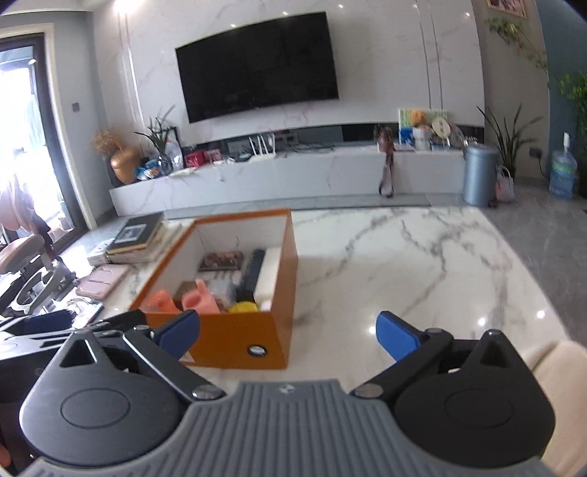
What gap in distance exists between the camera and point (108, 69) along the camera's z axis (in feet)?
5.773

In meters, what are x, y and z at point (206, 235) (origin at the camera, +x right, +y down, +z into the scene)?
(-0.186, -0.026, 0.566)

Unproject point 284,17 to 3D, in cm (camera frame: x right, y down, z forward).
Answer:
(-5.7, -159.4, 138.4)

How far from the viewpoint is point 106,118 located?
2.041m

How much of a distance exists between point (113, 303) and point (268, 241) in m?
0.386

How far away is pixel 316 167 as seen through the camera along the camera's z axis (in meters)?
1.796

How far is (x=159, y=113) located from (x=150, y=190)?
2.309ft

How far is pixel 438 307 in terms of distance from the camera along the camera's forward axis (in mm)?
382

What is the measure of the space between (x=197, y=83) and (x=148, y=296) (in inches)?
77.78

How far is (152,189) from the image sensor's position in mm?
2132

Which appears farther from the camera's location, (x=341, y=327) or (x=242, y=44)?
(x=242, y=44)

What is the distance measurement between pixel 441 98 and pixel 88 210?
3223 mm

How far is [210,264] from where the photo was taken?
55.9cm

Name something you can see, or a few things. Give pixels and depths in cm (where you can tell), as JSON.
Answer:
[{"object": "chair", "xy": [26, 272]}, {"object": "open orange box", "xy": [235, 336], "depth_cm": 31.2}, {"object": "marble table", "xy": [404, 264], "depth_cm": 49.1}]

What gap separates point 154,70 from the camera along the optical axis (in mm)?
1750

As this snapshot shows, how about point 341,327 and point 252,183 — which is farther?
point 252,183

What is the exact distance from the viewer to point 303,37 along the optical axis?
4.759 ft
